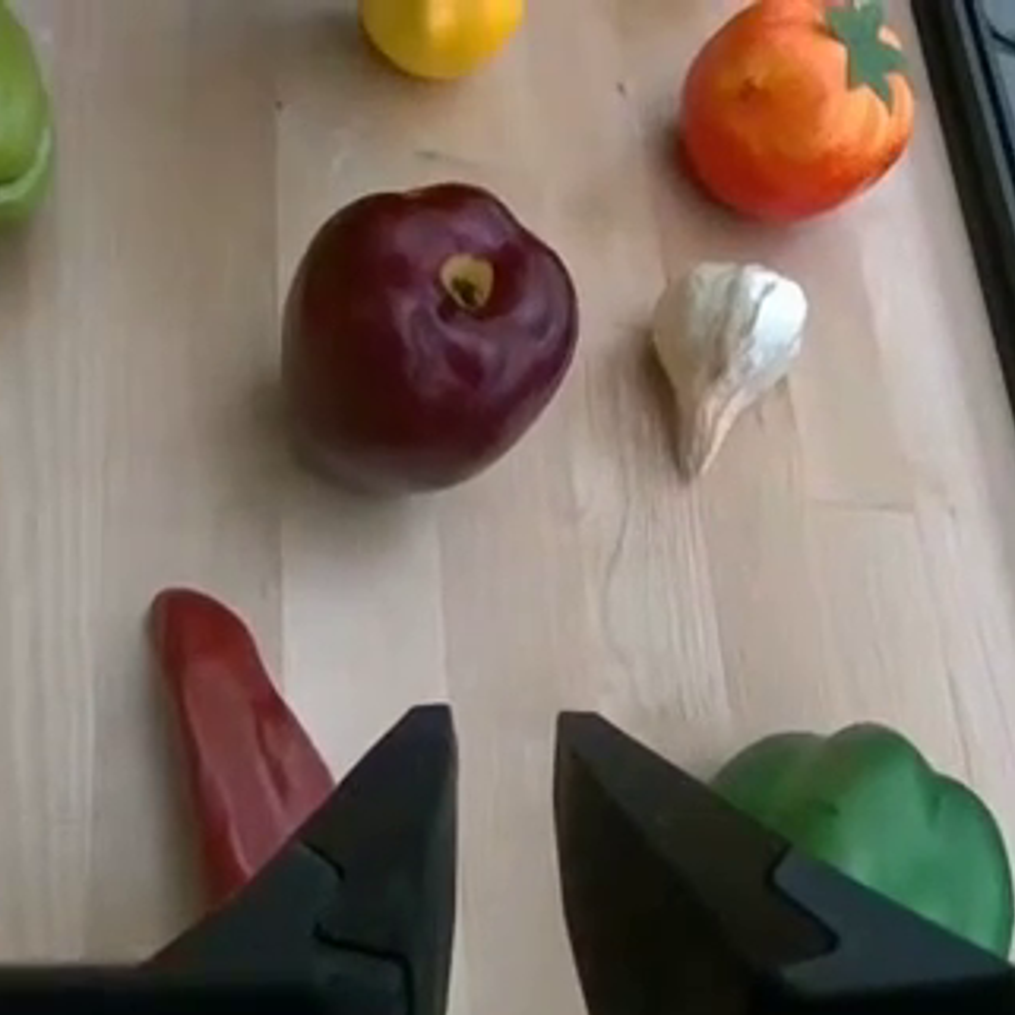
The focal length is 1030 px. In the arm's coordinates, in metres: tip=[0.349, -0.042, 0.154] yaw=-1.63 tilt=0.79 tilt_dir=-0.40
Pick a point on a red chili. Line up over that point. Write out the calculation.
Red chili: at (264, 779)
Spot straight below the gripper: (252, 879)
Offset right in the picture ≈ -0.004 m
Offset up in the picture ≈ 0.019 m
Picture right, in the arm's axes = (cos(yaw), sin(yaw)) = (cos(-1.63), sin(-1.63)) = (-0.059, -0.998)
Picture up, in the arm's axes = (-sin(yaw), cos(yaw)) = (0.998, -0.059)
Move = offset right × picture right + offset up × picture up = -0.004 × (-0.059, -0.998) + 0.019 × (0.998, -0.059) = (0.019, 0.003) m
Target = tip + move = (0.349, -0.042) + (0.019, 0.003) = (0.368, -0.039) m
Length of the move = √(0.019² + 0.003²) = 0.019 m
Lined up before the move (within 0.02 m)? 0.019 < 0.02, so yes
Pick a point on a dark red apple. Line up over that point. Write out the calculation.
Dark red apple: at (431, 295)
Spot straight below the gripper: (252, 879)
Offset right in the picture ≈ 0.019 m
Offset up in the picture ≈ 0.120 m
Picture right, in the arm's axes = (cos(yaw), sin(yaw)) = (cos(-1.63), sin(-1.63)) = (-0.059, -0.998)
Picture up, in the arm's axes = (-sin(yaw), cos(yaw)) = (0.998, -0.059)
Move = offset right × picture right + offset up × picture up = 0.019 × (-0.059, -0.998) + 0.120 × (0.998, -0.059) = (0.119, -0.026) m
Target = tip + move = (0.349, -0.042) + (0.119, -0.026) = (0.468, -0.068) m
Length of the move = √(0.119² + (-0.026)²) = 0.122 m
Lined up before the move (within 0.02 m)? 0.122 ≥ 0.02, so no
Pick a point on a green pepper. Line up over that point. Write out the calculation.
Green pepper: at (845, 792)
Spot straight below the gripper: (252, 879)
Offset right in the picture ≈ 0.132 m
Offset up in the picture ≈ 0.019 m
Picture right, in the arm's axes = (cos(yaw), sin(yaw)) = (cos(-1.63), sin(-1.63)) = (-0.059, -0.998)
Picture up, in the arm's axes = (-sin(yaw), cos(yaw)) = (0.998, -0.059)
Move = offset right × picture right + offset up × picture up = 0.132 × (-0.059, -0.998) + 0.019 × (0.998, -0.059) = (0.011, -0.133) m
Target = tip + move = (0.349, -0.042) + (0.011, -0.133) = (0.360, -0.175) m
Length of the move = √(0.011² + (-0.133)²) = 0.133 m
Lined up before the move (within 0.02 m)? 0.133 ≥ 0.02, so no
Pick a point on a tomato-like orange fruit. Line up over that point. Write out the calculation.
Tomato-like orange fruit: at (798, 96)
Spot straight below the gripper: (252, 879)
Offset right in the picture ≈ 0.156 m
Offset up in the picture ≈ 0.250 m
Picture right, in the arm's axes = (cos(yaw), sin(yaw)) = (cos(-1.63), sin(-1.63)) = (-0.059, -0.998)
Picture up, in the arm's axes = (-sin(yaw), cos(yaw)) = (0.998, -0.059)
Move = offset right × picture right + offset up × picture up = 0.156 × (-0.059, -0.998) + 0.250 × (0.998, -0.059) = (0.240, -0.170) m
Target = tip + move = (0.349, -0.042) + (0.240, -0.170) = (0.589, -0.212) m
Length of the move = √(0.240² + (-0.170)²) = 0.294 m
Lined up before the move (within 0.02 m)? 0.294 ≥ 0.02, so no
